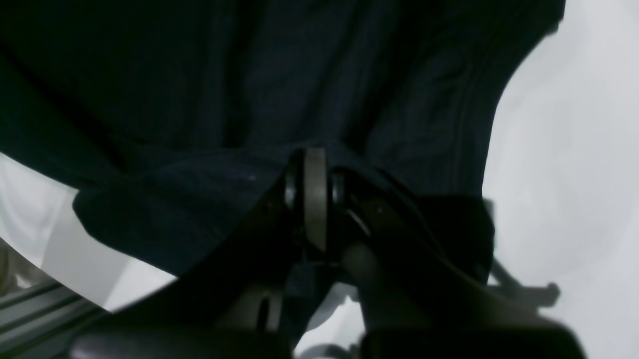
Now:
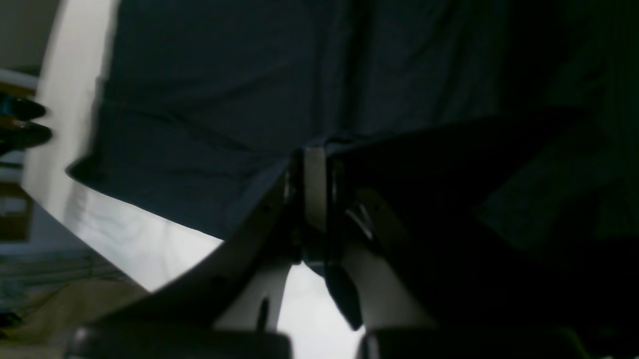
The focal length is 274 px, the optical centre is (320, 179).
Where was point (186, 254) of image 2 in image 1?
[29, 202]
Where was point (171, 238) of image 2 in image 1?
[4, 182]
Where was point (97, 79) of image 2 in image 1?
out of view
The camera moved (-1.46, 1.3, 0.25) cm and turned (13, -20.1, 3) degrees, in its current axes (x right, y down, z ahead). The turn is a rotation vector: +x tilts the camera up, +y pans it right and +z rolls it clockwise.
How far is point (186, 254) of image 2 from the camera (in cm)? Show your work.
Match in image 1: (29, 202)
Lens distortion: small
With the camera's turn undone = (29, 202) rotated by (-13, 20.1, -3) degrees = (178, 264)
Parallax in y = 264 - 254 = 10 px
Pixels from centre = 264 - 179 = 85 px
Depth = (focal length · move down - pixels from centre · move ahead) / parallax = (274 · 1.3 - 85 · 0.25) / 10 = (356.2 - 21.25) / 10 = 334.95 / 10 = 33.5 cm
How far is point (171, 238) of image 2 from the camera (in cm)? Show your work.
Match in image 1: (4, 182)
Lens distortion: too large to triangulate
Depth by eye ≈ 35.1 cm
